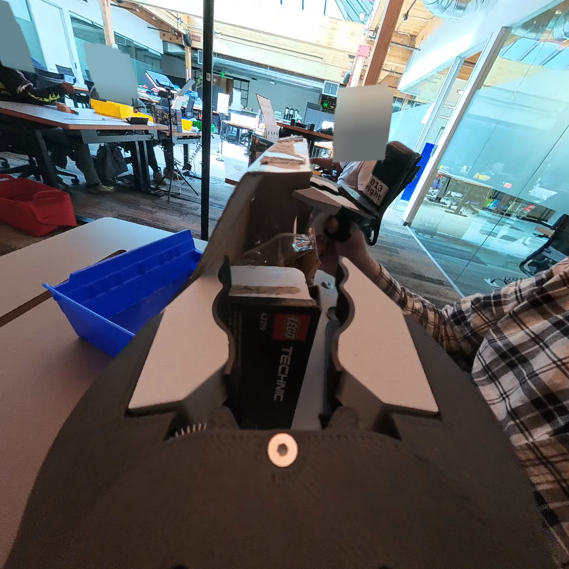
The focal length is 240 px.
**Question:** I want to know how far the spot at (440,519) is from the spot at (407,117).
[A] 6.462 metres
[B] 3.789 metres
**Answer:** [A]

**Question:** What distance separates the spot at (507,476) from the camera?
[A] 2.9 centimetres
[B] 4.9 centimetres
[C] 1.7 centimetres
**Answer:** [B]

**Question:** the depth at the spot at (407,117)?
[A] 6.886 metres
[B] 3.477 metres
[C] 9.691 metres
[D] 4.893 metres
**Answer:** [D]

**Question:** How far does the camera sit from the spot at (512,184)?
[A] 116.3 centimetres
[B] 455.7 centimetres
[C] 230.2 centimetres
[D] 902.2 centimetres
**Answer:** [C]

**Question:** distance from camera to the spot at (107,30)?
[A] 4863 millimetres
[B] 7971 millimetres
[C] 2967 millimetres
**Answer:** [A]

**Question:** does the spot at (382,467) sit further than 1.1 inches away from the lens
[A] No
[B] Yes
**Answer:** [B]

